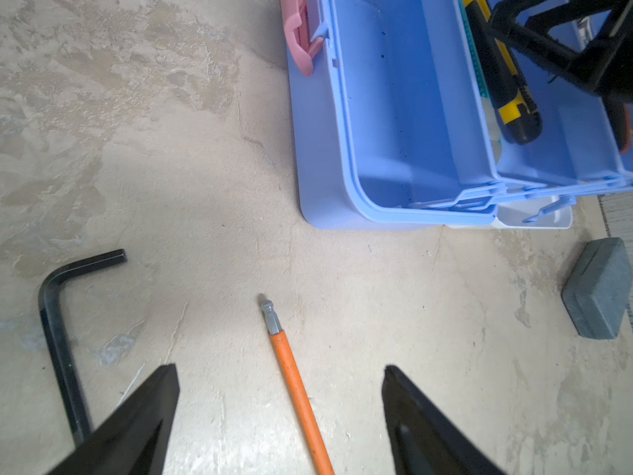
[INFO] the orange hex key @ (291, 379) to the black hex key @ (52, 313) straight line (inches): 5.8
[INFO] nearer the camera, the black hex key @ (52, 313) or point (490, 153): black hex key @ (52, 313)
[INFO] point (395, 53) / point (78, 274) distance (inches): 13.9
